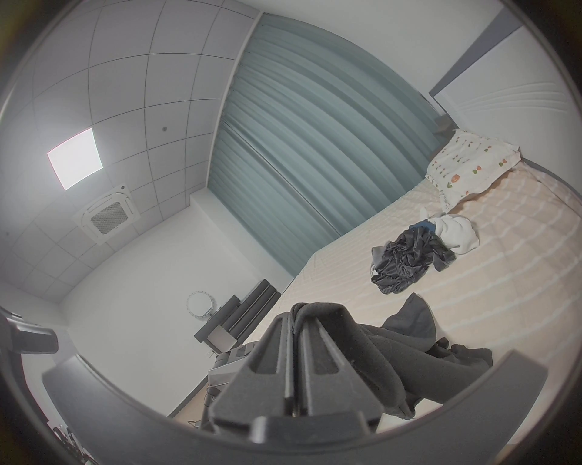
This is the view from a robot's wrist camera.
pixel (223,130) z distance from camera = 2.16 m
pixel (335,90) vs pixel (250,329) nearer = pixel (335,90)
farther one between pixel (277,100) and pixel (222,98) = pixel (222,98)
distance camera to pixel (317,261) = 1.69 m
estimated 3D distance, pixel (317,261) to pixel (223,130) = 2.45 m
